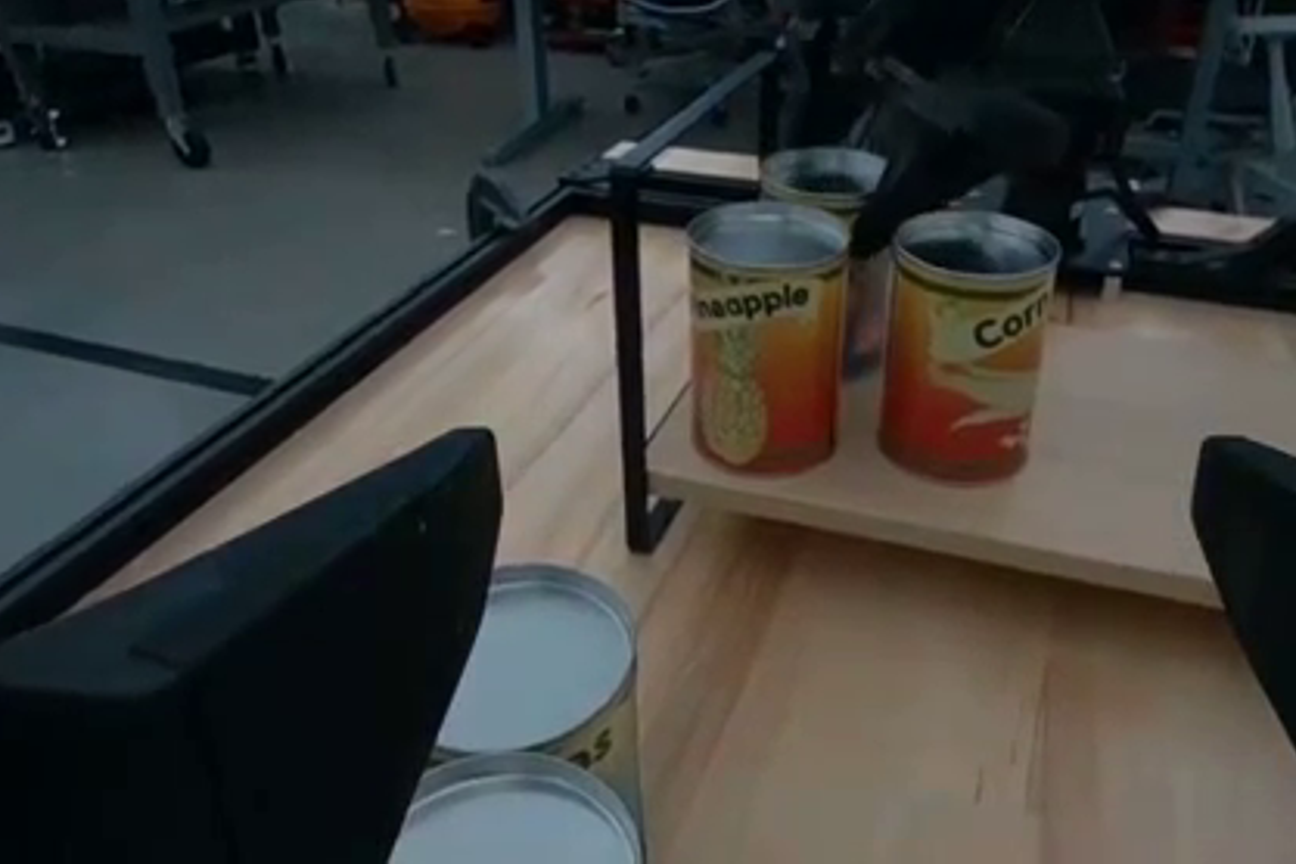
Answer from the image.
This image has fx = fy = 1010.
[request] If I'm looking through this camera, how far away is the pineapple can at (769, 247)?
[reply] 41 cm
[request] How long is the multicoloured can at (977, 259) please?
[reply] 11 cm
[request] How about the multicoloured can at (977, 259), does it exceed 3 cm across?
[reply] Yes
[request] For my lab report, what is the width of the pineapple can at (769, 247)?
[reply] 6 cm
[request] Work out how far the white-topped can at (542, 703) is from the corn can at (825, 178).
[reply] 28 cm
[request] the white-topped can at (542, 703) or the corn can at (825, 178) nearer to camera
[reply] The white-topped can
